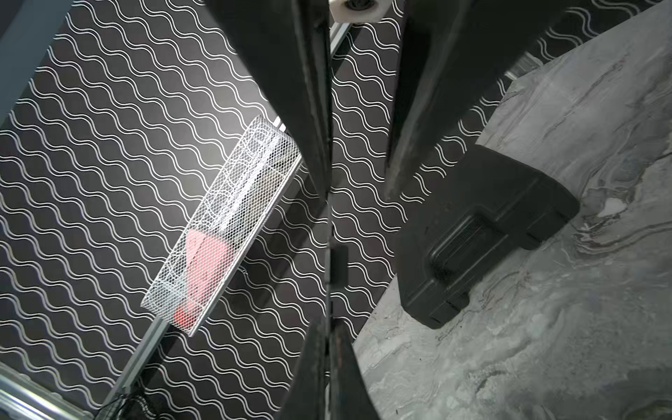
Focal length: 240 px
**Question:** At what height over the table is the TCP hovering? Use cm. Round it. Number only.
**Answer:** 21

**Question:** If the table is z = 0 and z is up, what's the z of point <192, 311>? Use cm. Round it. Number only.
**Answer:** 32

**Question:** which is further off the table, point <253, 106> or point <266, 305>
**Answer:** point <253, 106>

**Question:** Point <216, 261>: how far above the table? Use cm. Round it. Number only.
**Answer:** 34

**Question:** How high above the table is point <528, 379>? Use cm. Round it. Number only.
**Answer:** 0

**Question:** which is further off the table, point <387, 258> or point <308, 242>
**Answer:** point <308, 242>

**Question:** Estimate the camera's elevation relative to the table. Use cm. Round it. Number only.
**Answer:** 25

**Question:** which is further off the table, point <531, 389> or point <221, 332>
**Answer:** point <221, 332>

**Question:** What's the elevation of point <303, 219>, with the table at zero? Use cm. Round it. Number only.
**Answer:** 24

